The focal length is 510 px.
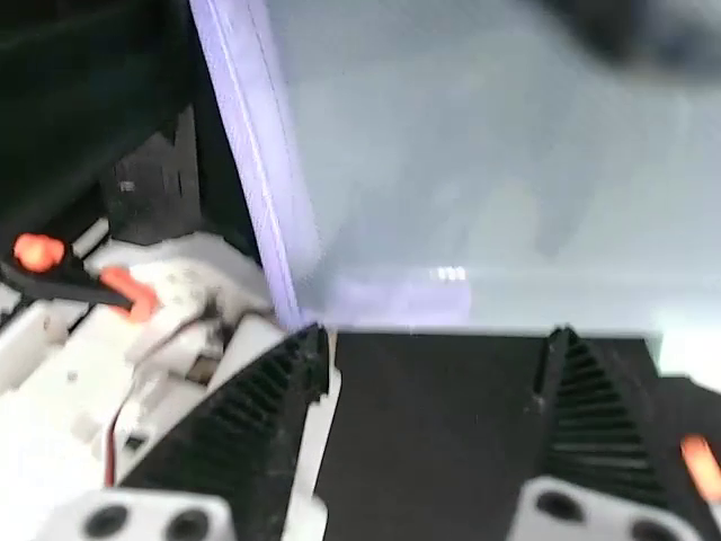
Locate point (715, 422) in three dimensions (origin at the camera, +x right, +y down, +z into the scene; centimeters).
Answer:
(14.1, 6.1, 19.9)

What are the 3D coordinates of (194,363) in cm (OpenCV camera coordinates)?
(-5.7, 3.5, 18.1)

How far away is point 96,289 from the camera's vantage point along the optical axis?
0.553 ft

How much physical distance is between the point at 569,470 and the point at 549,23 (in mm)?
104

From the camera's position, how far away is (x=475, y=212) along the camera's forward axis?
160 millimetres

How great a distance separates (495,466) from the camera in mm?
235

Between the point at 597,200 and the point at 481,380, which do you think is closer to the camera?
the point at 597,200

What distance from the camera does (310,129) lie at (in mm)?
152

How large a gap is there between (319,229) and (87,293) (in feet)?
0.258

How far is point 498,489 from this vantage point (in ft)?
0.804

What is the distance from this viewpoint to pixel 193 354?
0.181m

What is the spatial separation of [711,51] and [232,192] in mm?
139

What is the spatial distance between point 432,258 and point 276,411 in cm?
8.7

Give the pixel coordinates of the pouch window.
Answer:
(451, 169)

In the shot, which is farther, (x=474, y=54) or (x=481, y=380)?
(x=481, y=380)

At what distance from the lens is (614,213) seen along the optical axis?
155mm

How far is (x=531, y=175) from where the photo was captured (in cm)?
15.1

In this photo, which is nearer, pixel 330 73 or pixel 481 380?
pixel 330 73
